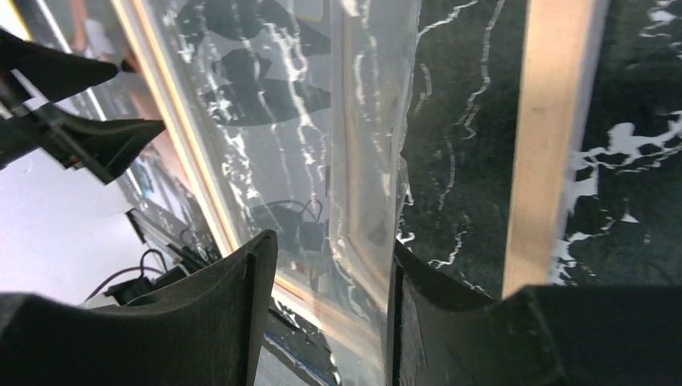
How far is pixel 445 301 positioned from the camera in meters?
0.072

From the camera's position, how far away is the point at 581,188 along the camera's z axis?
0.131m

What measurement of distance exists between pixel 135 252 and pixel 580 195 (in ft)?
3.245

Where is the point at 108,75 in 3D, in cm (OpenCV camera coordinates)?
(-26.3, -13.7, 38.9)

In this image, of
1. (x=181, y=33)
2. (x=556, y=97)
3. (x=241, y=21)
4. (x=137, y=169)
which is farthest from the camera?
(x=137, y=169)

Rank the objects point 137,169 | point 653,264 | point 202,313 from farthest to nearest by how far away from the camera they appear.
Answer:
point 137,169
point 653,264
point 202,313

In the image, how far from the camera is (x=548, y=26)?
0.098 meters

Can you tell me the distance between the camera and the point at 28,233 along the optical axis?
71.9 centimetres

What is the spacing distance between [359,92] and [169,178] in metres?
0.372

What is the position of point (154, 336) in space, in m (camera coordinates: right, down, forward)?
(-0.028, 0.021, 0.052)

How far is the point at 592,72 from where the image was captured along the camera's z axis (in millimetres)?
112

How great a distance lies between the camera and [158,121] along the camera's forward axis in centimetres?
36.4

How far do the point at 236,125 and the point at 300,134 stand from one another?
0.080 meters

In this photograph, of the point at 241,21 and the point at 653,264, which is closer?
the point at 653,264

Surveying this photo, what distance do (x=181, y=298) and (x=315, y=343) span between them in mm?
373

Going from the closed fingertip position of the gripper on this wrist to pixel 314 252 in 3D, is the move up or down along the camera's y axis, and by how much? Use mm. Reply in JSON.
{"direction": "down", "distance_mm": 30}

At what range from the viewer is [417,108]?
0.162 meters

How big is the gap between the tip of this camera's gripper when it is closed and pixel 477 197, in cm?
7.5

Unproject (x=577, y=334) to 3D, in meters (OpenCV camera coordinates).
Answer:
(0.021, 0.012, 0.031)

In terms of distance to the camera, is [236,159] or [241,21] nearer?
[241,21]

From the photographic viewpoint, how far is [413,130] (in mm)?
170

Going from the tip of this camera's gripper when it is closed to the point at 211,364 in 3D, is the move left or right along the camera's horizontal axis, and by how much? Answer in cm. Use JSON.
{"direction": "left", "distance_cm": 2.0}

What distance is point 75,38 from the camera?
443 mm

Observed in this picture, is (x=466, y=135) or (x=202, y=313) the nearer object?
(x=202, y=313)

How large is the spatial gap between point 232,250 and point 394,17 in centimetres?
33.8

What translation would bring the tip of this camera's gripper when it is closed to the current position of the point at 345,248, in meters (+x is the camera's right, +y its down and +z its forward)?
(0.011, 0.022, 0.114)

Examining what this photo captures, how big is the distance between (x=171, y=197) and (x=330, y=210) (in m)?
0.344
